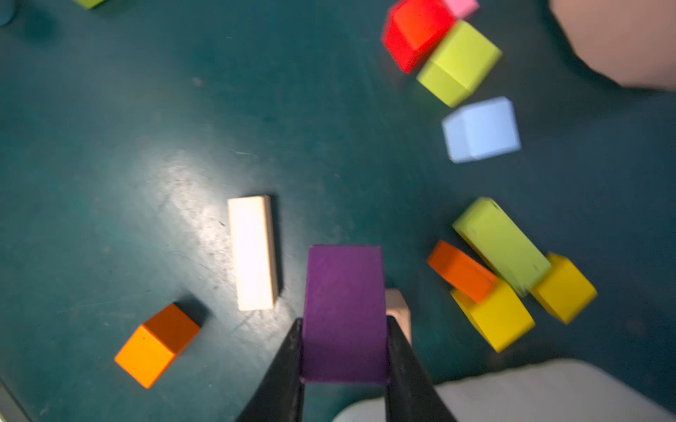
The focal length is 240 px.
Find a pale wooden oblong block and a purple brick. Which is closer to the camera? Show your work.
Pale wooden oblong block: at (250, 211), depth ≈ 16.5 cm
Purple brick: at (343, 320), depth ≈ 8.3 cm
Comparison: 8.3 < 16.5
Closer to the camera: purple brick
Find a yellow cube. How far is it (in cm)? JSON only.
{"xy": [564, 292], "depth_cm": 16.3}
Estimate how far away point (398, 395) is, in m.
0.070
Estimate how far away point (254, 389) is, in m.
0.184
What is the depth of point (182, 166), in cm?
18.0
